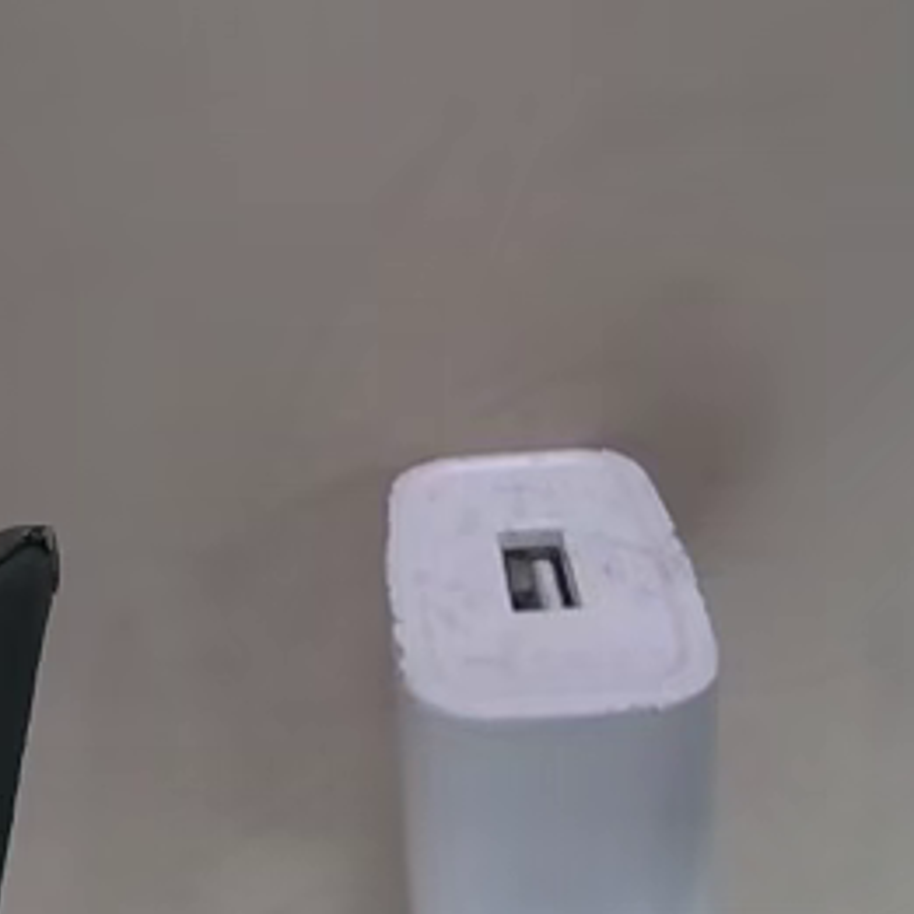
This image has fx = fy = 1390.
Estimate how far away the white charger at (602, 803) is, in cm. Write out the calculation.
Physical span ~ 2.1 cm
Endpoints: (408, 817), (709, 796)
Span in pixels = sqrt((709 - 408)**2 + (817 - 796)**2) = 302 px
Depth = focal length * physical span / span in pixels = 1390 * 2.1 / 302 = 9.7 cm
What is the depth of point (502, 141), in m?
0.110
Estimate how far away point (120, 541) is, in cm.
12.1
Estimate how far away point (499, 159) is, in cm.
11.1
